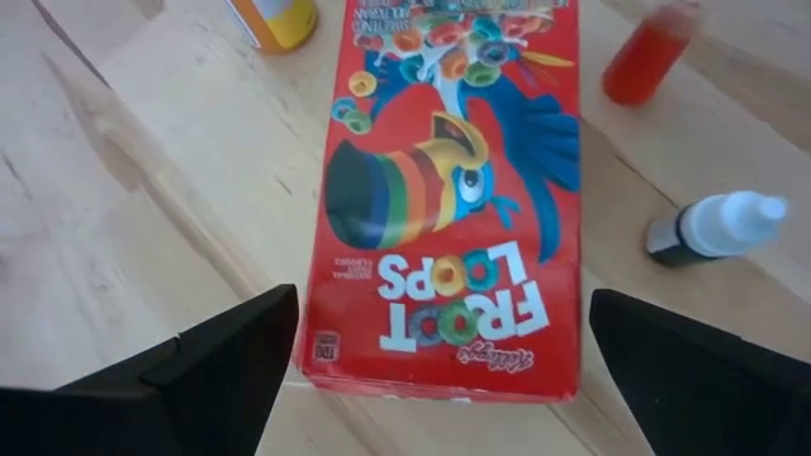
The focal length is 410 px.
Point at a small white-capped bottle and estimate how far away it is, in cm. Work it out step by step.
Position in the image: (727, 223)
Edges: (711, 197), (722, 257)
Span in the image = √((722 − 711)² + (257 − 197)²) = 61 px
True span ≈ 1.7 cm
Distance from the camera = focal length × true span ÷ span in the image = 410 × 1.7 ÷ 61 = 11.4 cm
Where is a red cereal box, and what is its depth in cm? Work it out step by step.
Position in the image: (444, 312)
Edges: (321, 200), (578, 200)
Span in the image = 578 − 321 = 257 px
True span ≈ 7.1 cm
Distance from the camera = focal length × true span ÷ span in the image = 410 × 7.1 ÷ 257 = 11.3 cm
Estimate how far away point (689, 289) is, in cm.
14.0
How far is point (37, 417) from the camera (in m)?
0.040
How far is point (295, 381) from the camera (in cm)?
14.6
